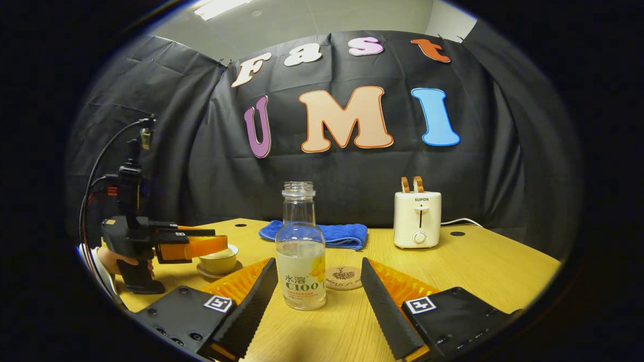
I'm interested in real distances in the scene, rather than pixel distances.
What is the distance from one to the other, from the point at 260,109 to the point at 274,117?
0.388 feet

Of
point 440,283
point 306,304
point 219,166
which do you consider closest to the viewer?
point 306,304

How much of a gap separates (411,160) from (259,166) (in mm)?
674

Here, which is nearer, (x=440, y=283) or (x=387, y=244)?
(x=440, y=283)

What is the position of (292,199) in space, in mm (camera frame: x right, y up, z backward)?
(-32, -22, -183)

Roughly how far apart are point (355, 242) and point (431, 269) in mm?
218

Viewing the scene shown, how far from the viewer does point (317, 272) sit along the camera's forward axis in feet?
0.537

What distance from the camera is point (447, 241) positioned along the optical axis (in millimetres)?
370

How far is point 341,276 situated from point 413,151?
54.3 centimetres

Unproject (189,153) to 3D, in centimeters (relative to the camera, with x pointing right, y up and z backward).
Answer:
(-72.5, 18.2, -73.2)

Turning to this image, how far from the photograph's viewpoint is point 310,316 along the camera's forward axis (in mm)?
150

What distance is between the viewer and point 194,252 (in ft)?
0.650

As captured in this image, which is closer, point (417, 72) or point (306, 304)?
point (306, 304)

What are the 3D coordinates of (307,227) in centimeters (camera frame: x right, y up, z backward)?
(-1.6, -5.7, -17.7)

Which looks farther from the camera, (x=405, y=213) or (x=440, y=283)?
(x=405, y=213)

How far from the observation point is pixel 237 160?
81.9cm

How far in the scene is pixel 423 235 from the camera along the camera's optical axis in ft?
1.120

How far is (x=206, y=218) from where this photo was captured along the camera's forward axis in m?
0.732

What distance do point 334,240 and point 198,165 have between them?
2.561 ft

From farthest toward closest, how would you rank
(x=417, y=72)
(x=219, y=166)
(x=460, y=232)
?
1. (x=219, y=166)
2. (x=417, y=72)
3. (x=460, y=232)

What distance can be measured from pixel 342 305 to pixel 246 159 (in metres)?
0.825

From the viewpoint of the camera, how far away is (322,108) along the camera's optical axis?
70.1 cm

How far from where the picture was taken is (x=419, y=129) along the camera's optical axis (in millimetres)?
562
